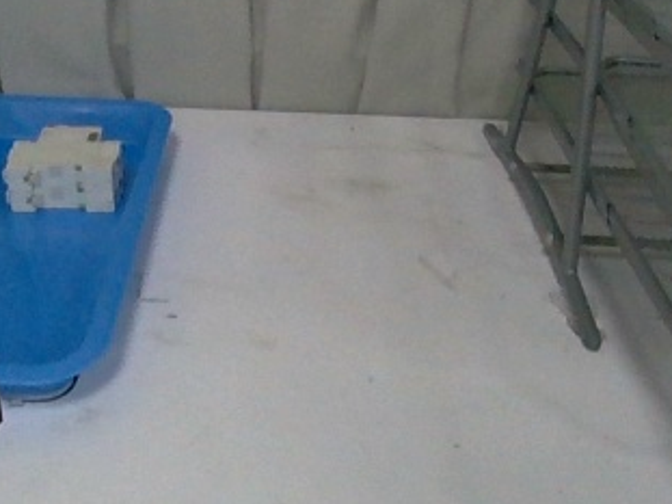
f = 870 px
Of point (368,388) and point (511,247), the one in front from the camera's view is point (368,388).
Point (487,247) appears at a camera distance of 60 cm.
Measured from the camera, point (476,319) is 54 cm away.
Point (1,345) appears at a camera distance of 48 cm.
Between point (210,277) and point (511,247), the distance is 21 cm.
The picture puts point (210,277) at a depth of 55 cm.
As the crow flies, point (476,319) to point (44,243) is 28 cm.
